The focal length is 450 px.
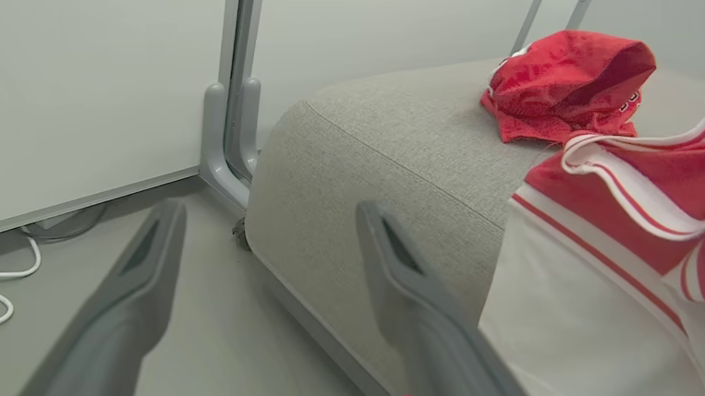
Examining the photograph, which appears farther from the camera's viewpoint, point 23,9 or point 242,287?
point 242,287

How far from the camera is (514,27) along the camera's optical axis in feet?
4.665

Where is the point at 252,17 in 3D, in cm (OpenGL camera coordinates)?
(-16.5, 30.2, -72.5)

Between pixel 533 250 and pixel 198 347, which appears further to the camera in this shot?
pixel 198 347

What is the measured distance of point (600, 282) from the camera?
25.5cm

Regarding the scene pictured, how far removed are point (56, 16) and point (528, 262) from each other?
1.894ft

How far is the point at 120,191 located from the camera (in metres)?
0.712

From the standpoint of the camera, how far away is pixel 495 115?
49.1 centimetres

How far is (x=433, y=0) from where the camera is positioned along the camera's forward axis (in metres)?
1.058

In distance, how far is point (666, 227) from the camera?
0.726 feet

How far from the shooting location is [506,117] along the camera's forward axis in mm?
477

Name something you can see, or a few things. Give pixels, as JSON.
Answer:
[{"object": "jersey", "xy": [702, 232]}]

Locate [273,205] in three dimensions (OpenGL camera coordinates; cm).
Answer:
(-9.9, -0.9, -55.3)

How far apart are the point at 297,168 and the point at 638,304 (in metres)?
0.346

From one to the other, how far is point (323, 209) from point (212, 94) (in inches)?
15.05

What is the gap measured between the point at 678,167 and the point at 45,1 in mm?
618

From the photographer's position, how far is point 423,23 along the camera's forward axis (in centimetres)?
108.6

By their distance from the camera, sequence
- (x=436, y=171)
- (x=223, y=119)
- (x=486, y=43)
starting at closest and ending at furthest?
(x=436, y=171), (x=223, y=119), (x=486, y=43)
